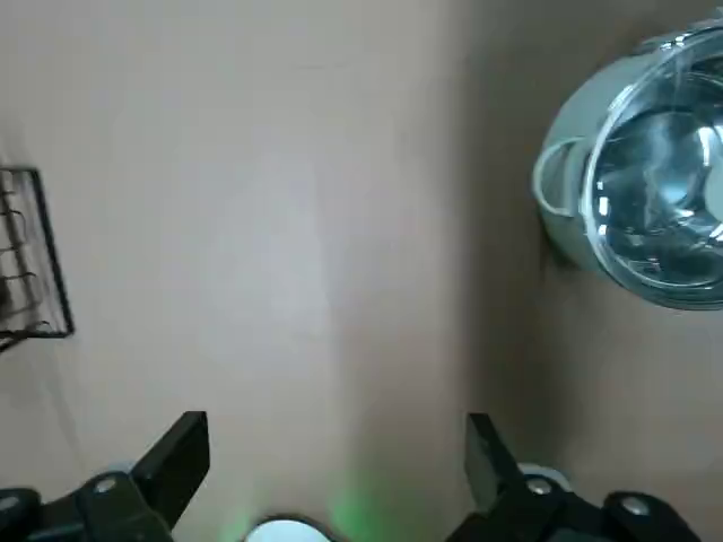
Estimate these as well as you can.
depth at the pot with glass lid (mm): 450
